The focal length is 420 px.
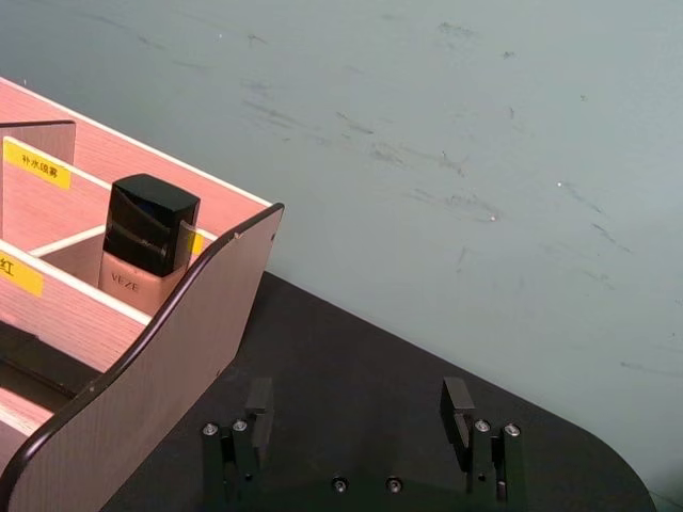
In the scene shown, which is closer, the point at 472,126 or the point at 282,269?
the point at 472,126

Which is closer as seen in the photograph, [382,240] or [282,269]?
[382,240]

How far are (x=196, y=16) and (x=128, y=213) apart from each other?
11.79 inches

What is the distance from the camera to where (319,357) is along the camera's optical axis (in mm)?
364

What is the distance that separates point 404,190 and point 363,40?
0.462 ft

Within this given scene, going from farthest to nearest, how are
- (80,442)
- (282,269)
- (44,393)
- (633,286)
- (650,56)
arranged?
(282,269), (633,286), (650,56), (44,393), (80,442)

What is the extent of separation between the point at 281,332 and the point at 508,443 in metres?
0.27

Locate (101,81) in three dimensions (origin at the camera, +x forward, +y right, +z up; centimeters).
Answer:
(46.8, -26.6, 19.7)

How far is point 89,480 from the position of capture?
18.4 centimetres

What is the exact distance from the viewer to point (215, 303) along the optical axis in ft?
0.78

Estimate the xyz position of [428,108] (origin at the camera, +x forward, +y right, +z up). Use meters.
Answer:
(0.378, 0.081, 0.134)

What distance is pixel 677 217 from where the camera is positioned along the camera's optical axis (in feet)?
1.14

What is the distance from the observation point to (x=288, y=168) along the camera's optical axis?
17.20 inches

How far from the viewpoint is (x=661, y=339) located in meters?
0.38

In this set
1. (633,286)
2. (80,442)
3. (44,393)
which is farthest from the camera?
(633,286)

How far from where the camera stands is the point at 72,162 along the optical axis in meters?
0.31

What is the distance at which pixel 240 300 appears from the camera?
0.28 m

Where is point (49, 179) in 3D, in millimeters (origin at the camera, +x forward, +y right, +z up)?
(252, -175, 46)

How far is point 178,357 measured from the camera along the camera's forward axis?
22.0 cm

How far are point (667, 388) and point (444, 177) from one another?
0.29 m

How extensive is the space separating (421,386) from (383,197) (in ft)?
0.60

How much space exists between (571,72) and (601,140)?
2.42 inches

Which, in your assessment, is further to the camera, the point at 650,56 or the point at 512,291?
the point at 512,291
